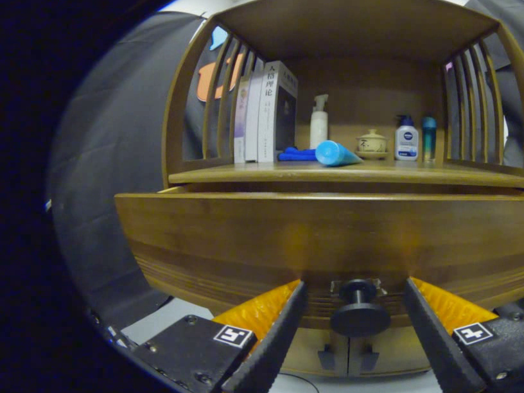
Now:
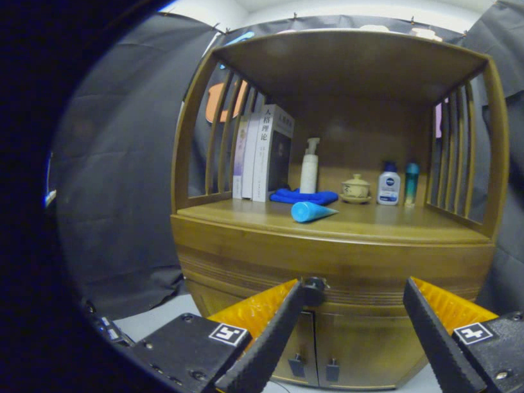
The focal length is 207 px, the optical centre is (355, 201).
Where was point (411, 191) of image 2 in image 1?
[429, 146]
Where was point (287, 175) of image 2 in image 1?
[294, 136]
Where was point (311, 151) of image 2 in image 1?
[319, 108]
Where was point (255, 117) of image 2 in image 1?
[257, 75]
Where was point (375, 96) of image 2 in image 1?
[383, 54]
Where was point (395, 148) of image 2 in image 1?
[409, 104]
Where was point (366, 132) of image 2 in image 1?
[377, 89]
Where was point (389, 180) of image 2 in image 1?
[407, 134]
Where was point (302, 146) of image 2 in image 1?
[308, 107]
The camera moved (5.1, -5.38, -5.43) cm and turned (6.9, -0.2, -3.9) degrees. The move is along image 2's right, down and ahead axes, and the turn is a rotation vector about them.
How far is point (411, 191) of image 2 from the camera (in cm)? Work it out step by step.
Same point in image 1: (429, 146)
Lens distortion: too large to triangulate
Estimated depth: about 59.1 cm
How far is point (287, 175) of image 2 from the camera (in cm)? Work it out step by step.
Same point in image 1: (294, 136)
Lens distortion: too large to triangulate
Estimated depth: about 58.5 cm
